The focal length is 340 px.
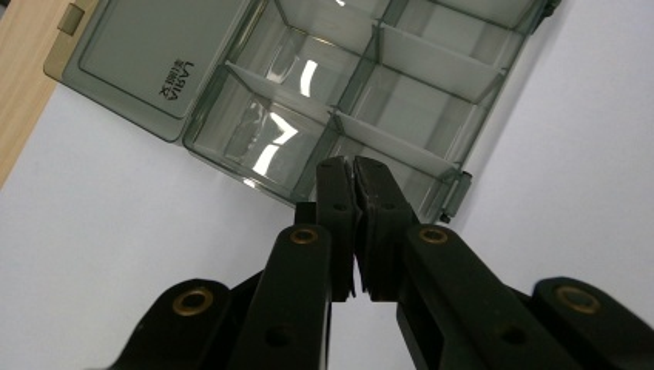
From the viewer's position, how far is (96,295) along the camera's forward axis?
21.3cm

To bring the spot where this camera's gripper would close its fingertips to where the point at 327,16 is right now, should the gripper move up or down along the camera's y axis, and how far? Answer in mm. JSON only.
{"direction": "up", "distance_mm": 92}

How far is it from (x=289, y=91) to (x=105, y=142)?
0.470 ft

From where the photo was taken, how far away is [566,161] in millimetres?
182

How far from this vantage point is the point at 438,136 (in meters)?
0.192

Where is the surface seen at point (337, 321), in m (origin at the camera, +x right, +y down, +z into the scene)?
(0.006, 0.078, 0.190)

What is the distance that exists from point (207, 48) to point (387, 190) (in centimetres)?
16.5

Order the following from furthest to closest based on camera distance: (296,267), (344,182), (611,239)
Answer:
(611,239) > (344,182) > (296,267)

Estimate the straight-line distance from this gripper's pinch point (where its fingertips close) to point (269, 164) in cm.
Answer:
10.4

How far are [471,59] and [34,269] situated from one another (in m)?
0.291

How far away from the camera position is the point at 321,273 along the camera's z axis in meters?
0.063

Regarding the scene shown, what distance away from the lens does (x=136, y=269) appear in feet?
0.693

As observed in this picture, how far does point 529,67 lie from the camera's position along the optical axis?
18.9 centimetres

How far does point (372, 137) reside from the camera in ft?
0.563

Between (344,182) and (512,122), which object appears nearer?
(344,182)

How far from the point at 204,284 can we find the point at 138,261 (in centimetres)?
18.0

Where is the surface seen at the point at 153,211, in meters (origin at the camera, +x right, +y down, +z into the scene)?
(-0.111, 0.017, 0.213)

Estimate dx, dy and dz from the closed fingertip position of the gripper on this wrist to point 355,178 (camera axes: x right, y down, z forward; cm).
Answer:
(-0.1, -0.4, -0.6)

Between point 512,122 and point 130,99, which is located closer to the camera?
point 512,122

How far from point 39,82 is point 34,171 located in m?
0.077

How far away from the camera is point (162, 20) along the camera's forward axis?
0.715 feet

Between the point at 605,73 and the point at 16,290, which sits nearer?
the point at 605,73

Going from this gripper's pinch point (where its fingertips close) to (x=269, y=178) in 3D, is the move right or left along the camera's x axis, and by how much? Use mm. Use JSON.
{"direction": "left", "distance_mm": 45}

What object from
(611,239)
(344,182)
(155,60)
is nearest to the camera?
(344,182)

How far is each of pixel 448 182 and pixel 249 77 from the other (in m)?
0.114

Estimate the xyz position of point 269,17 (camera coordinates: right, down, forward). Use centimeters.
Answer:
(-3.7, -10.7, 21.2)

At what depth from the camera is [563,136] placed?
7.21 inches
